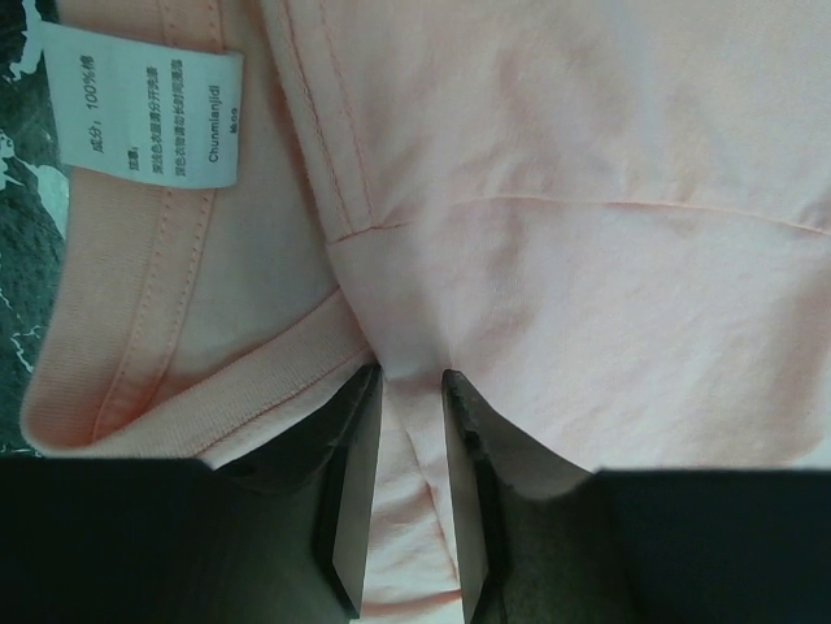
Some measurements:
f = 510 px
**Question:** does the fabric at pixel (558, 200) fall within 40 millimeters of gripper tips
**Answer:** no

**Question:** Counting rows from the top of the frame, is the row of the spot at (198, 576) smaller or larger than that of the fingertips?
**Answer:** larger

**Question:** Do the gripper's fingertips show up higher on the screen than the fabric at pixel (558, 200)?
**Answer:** no

